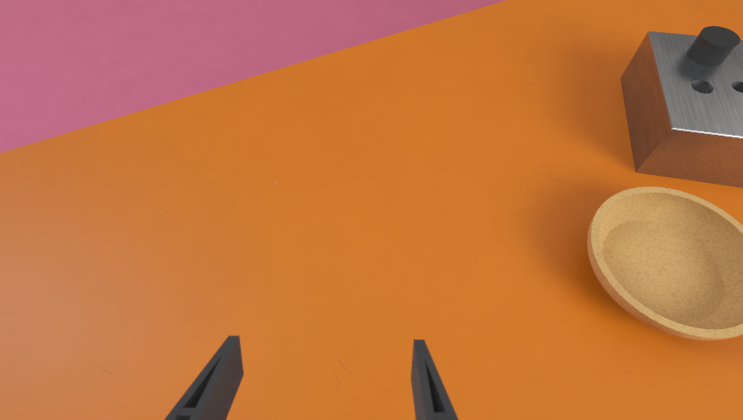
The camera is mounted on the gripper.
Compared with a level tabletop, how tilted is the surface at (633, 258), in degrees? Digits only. 0
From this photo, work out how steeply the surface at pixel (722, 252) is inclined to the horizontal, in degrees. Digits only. 46
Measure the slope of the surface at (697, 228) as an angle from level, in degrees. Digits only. 47
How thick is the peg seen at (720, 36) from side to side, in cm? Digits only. 2
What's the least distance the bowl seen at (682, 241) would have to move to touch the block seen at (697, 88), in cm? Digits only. 3
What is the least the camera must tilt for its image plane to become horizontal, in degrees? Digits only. 33
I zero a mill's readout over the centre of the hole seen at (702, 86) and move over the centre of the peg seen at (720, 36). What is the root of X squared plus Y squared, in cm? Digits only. 3
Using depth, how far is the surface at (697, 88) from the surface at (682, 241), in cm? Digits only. 10
